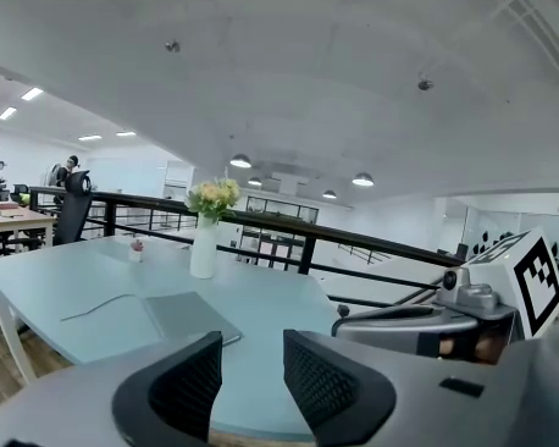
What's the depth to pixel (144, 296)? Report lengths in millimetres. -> about 397 mm
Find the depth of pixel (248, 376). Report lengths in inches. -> about 10.0 in
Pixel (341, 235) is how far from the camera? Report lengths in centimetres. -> about 105.2 cm
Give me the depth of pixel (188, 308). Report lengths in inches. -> about 15.6 in
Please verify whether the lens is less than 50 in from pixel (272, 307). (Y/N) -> Y
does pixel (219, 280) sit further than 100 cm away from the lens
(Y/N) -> N
